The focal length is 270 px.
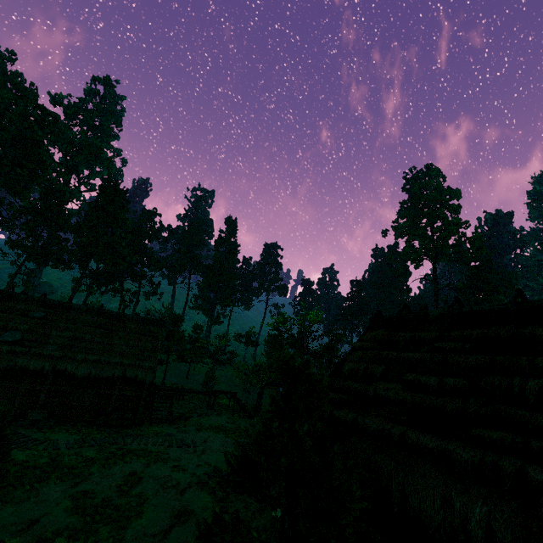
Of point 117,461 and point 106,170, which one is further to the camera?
point 106,170

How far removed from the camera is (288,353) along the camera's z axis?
6316mm

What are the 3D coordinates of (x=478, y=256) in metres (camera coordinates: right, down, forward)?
(40.35, -2.90, 53.03)

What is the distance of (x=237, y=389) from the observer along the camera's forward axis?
47469 millimetres

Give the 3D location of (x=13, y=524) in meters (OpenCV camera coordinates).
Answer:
(-8.17, 8.03, 8.61)

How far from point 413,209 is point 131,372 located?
64.7 m

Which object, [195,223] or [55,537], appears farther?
[195,223]

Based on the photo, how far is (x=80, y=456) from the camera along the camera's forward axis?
513 inches

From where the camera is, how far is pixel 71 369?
58.9 feet

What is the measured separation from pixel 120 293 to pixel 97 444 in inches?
1493

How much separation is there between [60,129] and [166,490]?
236 ft

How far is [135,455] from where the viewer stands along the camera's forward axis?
13.8 meters

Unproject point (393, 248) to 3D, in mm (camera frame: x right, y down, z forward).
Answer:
(31923, -6118, 71188)

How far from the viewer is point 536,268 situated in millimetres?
76625

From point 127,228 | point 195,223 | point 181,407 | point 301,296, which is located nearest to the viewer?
point 181,407

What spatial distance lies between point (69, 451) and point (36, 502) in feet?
13.3

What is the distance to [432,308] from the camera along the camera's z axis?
2854 inches

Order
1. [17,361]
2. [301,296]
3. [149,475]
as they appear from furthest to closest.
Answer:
[301,296]
[17,361]
[149,475]

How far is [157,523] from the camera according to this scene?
9438mm

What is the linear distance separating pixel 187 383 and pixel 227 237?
114 feet

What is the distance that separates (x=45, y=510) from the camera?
933 cm

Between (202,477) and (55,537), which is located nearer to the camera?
(55,537)

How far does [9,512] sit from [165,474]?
17.3 ft
